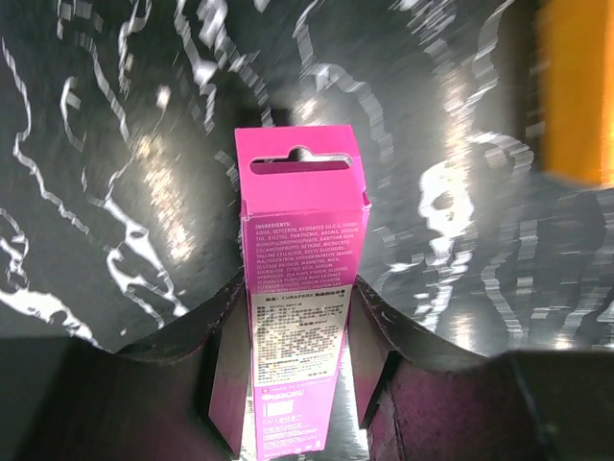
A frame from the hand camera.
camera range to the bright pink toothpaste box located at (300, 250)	11.4 cm
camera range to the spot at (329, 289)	12.7 cm
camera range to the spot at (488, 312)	23.5 cm
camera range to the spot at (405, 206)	20.0 cm
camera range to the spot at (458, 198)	20.3 cm
